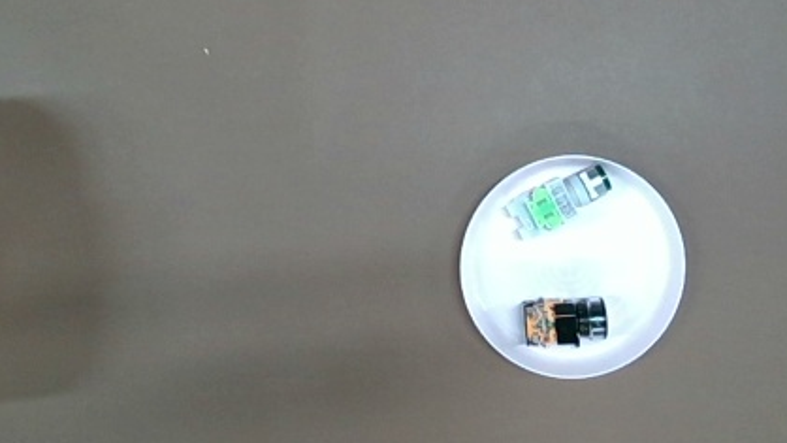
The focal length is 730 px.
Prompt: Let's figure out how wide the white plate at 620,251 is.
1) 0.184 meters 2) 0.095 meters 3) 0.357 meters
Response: 1) 0.184 meters

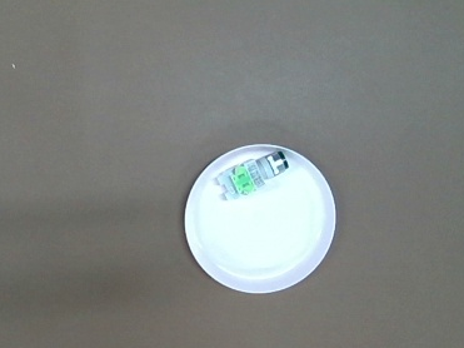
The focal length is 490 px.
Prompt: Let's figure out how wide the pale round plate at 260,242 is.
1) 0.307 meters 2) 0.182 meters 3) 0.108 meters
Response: 2) 0.182 meters

